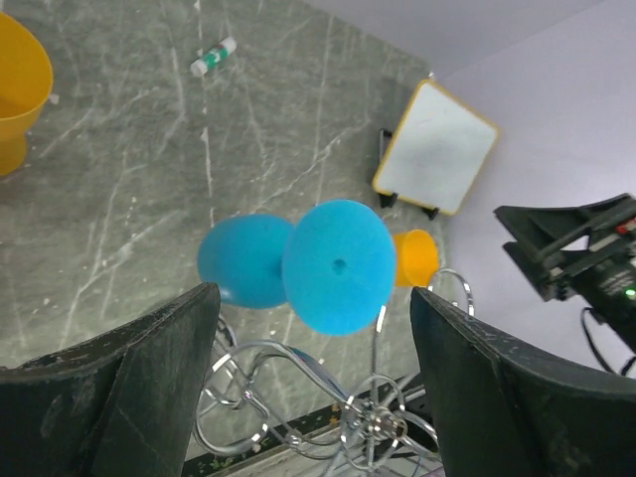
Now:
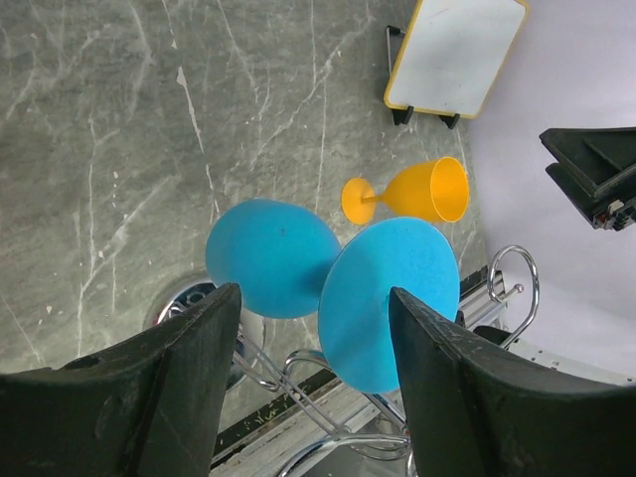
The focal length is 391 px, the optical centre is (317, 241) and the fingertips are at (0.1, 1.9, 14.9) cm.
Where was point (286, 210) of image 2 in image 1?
[271, 218]
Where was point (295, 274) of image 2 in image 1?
[270, 264]
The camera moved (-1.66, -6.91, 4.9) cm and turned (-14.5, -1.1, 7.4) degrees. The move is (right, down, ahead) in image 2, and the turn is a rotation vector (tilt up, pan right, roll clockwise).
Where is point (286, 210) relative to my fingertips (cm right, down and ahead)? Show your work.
Match in image 1: (271, 218)
Lens distortion: small
Corrected for the turn = (271, 218) rotated by (14.5, 1.1, -7.4) degrees = (267, 121)
Parallax in y = 121 − 210 = -89 px
Pixels from centre = 121 − 241 = -120 px
Depth = (focal length × move down − pixels from centre × move ahead) ÷ parallax = (391 × (-6.91) − (-120) × 4.9) ÷ (-89) = (-2701.81 − (-588)) ÷ (-89) = -2113.81 ÷ (-89) = 23.8 cm
Right of the camera = (x − centre x) × depth ÷ focal length = (286 − 317) × 23.8 ÷ 391 = -1.9 cm
Down from the camera = (y − centre y) × depth ÷ focal length = (210 − 241) × 23.8 ÷ 391 = -1.9 cm
Offset = (right, down, depth) − fingertips = (-1.9, -1.9, 23.8) − (0.1, 1.9, 14.9) = (-2.0, -3.8, 8.9) cm
Between the fingers? no
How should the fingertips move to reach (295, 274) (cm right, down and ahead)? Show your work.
Match in image 1: (270, 264)
Lens distortion: small
Corrected for the turn = (270, 264) rotated by (14.5, 1.1, -7.4) degrees = (274, 170)
Parallax in y = 170 − 274 = -104 px
Pixels from centre = 170 − 241 = -71 px
Depth = (focal length × move down − pixels from centre × move ahead) ÷ parallax = (391 × (-6.91) − (-71) × 4.9) ÷ (-104) = (-2701.81 − (-347.9)) ÷ (-104) = -2353.91 ÷ (-104) = 22.6 cm
Right of the camera = (x − centre x) × depth ÷ focal length = (295 − 317) × 22.6 ÷ 391 = -1.3 cm
Down from the camera = (y − centre y) × depth ÷ focal length = (274 − 241) × 22.6 ÷ 391 = 1.9 cm
Offset = (right, down, depth) − fingertips = (-1.3, 1.9, 22.6) − (0.1, 1.9, 14.9) = (-1.4, 0.0, 7.7) cm
Between the fingers? no
